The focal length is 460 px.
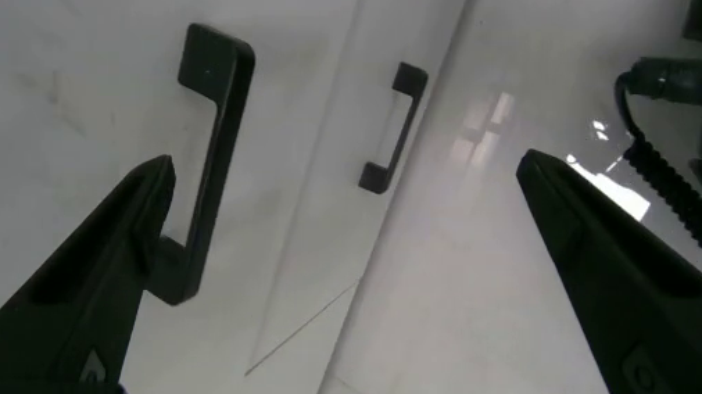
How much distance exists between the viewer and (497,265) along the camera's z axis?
1.761 feet

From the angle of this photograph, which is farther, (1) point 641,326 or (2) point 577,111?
(2) point 577,111

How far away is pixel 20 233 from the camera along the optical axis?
0.12 meters

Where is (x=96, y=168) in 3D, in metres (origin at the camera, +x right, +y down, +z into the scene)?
(-0.077, -0.009, 0.132)

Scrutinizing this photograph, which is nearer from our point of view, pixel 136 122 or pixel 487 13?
pixel 136 122

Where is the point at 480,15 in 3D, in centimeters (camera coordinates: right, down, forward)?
(13.7, -19.3, 49.2)

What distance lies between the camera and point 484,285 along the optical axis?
0.55 m

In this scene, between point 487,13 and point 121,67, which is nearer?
point 121,67

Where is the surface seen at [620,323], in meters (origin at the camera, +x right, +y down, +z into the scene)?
(0.053, 0.025, 0.093)

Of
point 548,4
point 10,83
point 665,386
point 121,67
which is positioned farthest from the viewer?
point 548,4

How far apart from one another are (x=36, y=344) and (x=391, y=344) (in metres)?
0.58

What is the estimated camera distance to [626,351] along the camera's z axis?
0.299ft

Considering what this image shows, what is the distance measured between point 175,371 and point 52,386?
0.19 meters

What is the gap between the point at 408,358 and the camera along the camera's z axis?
603 millimetres

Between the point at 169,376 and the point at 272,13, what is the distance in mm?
186

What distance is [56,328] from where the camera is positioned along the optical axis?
0.229 ft

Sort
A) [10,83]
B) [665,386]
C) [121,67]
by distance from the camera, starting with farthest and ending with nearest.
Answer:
[121,67], [10,83], [665,386]

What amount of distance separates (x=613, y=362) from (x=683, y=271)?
0.02 metres

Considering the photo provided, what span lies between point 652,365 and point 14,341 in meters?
0.11

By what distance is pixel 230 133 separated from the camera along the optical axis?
15.5cm

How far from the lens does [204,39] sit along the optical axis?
0.14 m

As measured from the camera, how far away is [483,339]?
0.56 m
